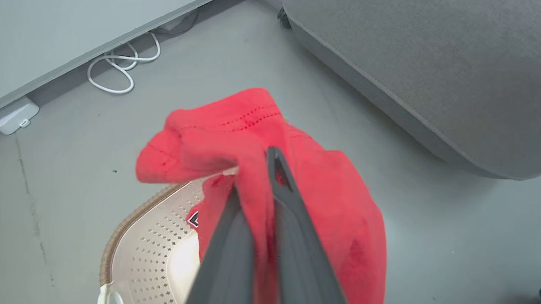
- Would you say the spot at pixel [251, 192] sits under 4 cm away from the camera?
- No.
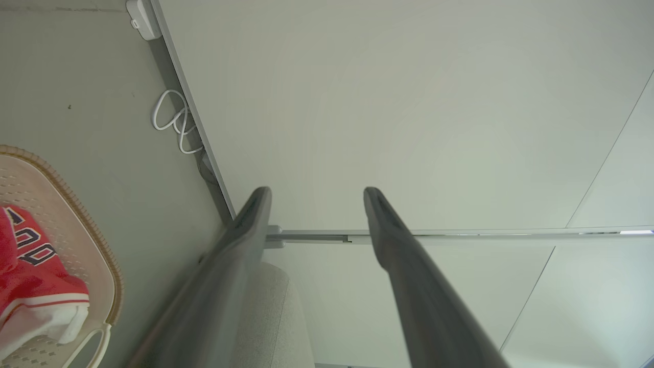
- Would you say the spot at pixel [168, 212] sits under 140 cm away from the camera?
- Yes.
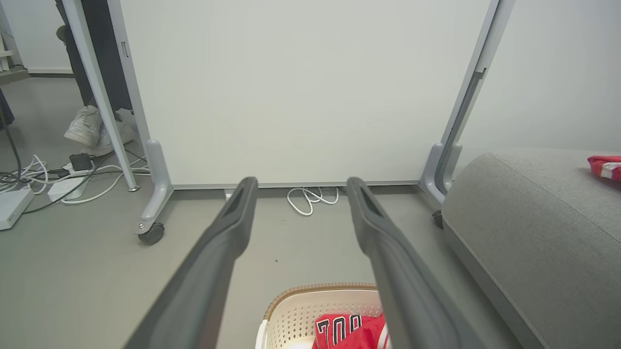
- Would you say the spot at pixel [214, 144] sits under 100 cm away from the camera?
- Yes.
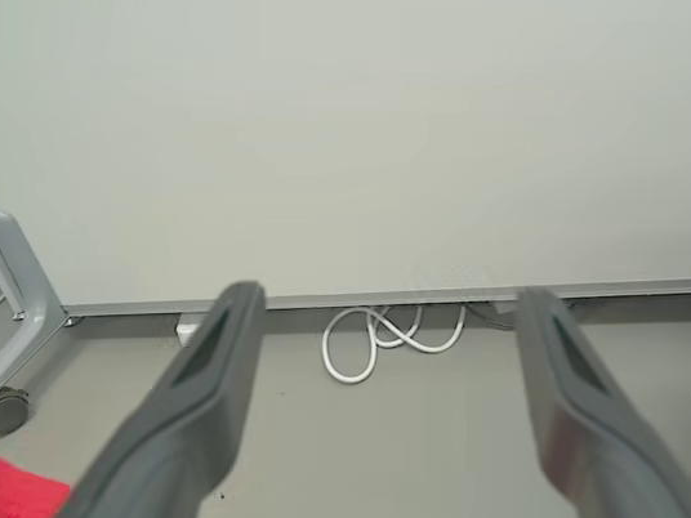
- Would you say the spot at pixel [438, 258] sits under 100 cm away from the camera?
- Yes.
